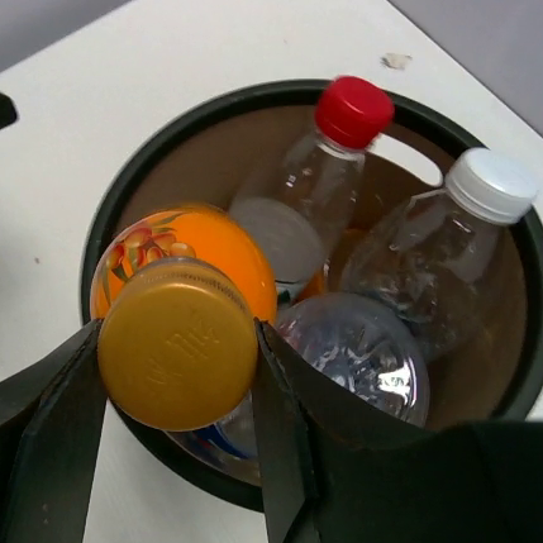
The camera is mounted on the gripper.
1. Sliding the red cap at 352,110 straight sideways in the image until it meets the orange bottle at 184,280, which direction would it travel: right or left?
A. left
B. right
A.
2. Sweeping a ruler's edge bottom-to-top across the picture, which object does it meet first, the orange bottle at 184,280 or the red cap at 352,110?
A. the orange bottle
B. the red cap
A.
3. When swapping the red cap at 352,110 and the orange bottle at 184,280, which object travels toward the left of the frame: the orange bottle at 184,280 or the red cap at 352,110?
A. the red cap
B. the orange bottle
A.
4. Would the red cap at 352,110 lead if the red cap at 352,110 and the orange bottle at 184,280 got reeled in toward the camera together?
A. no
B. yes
A.
